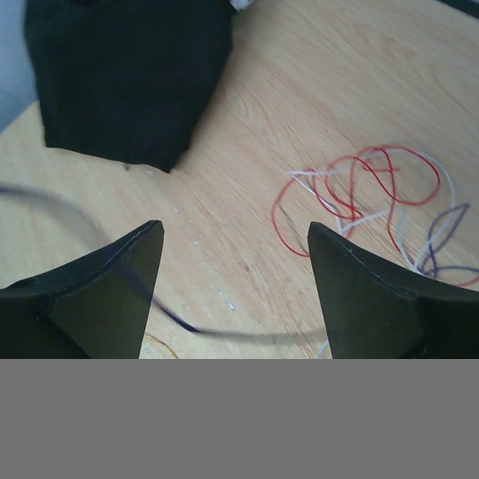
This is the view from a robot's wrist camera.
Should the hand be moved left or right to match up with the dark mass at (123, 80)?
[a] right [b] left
b
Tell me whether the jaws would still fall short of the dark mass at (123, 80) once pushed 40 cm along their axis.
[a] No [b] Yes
a
